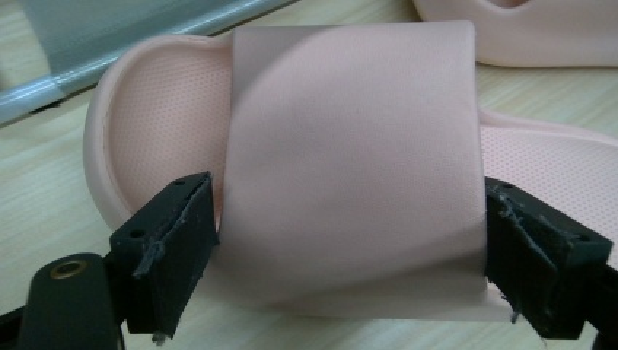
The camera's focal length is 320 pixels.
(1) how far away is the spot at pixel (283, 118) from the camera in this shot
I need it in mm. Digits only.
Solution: 91
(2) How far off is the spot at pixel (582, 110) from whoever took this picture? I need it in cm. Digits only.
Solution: 18.9
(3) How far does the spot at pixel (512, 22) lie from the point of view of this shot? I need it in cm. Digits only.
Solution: 15.7
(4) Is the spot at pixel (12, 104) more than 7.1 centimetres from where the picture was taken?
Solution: yep
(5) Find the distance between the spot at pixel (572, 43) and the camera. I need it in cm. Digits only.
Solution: 17.0
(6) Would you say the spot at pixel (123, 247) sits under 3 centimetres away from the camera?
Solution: nope
